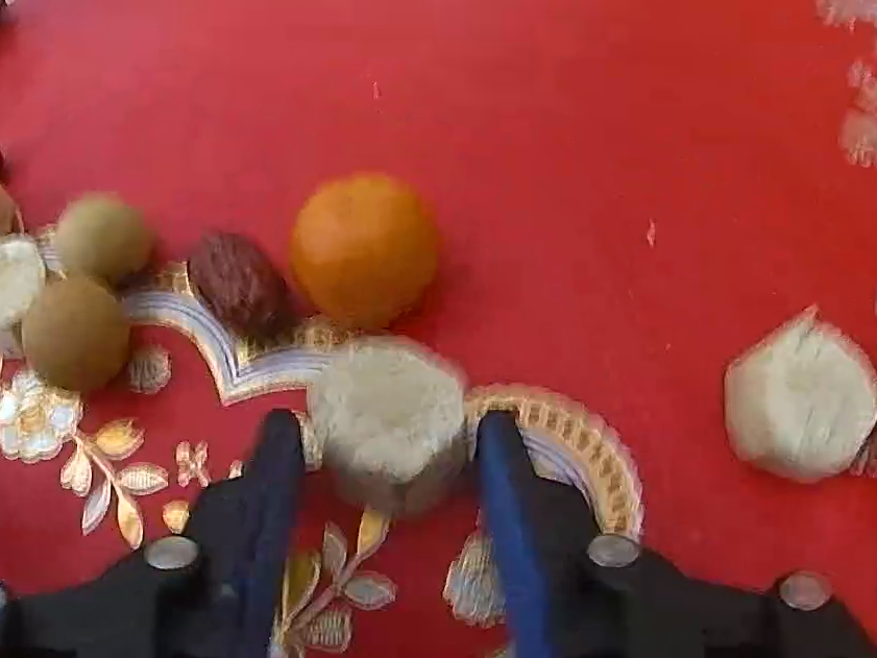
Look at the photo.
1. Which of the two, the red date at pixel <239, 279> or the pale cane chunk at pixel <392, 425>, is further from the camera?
The red date
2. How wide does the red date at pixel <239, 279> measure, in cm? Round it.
About 2 centimetres
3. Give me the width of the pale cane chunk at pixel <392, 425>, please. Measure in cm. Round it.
About 3 centimetres
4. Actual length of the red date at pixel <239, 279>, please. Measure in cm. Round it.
About 3 centimetres
